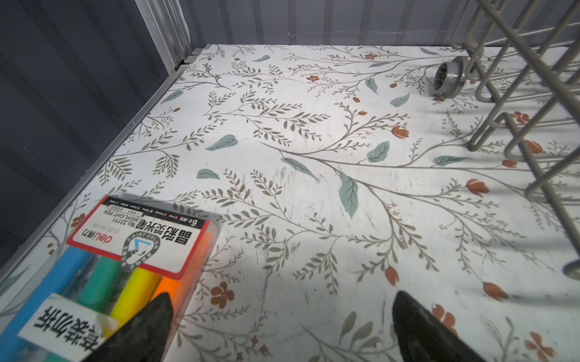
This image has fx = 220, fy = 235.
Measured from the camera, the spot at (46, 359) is 10.8 cm away.
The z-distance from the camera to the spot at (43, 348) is 11.1 cm.
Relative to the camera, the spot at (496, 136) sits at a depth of 20.9 cm.
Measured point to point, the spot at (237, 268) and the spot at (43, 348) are 10.4 cm apart.
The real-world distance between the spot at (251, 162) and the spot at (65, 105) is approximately 23.7 cm.
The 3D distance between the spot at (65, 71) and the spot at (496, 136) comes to 45.3 cm.
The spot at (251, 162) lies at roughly 20.5 cm from the camera.
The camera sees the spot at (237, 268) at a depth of 14.9 cm.
